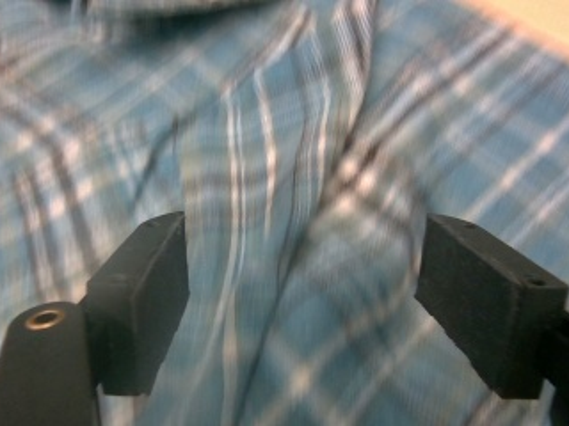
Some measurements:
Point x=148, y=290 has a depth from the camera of 7.0 cm.
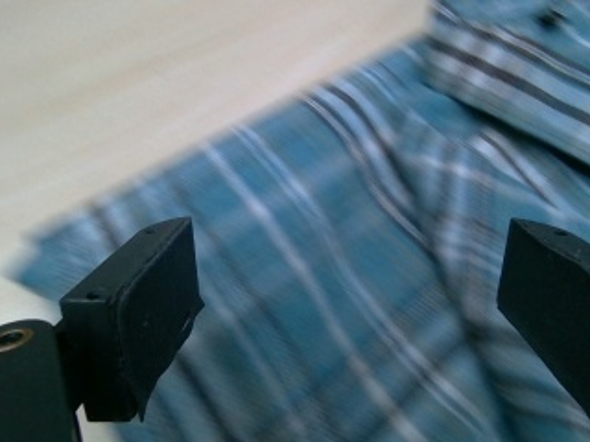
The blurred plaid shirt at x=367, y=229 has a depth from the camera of 15.0 cm.
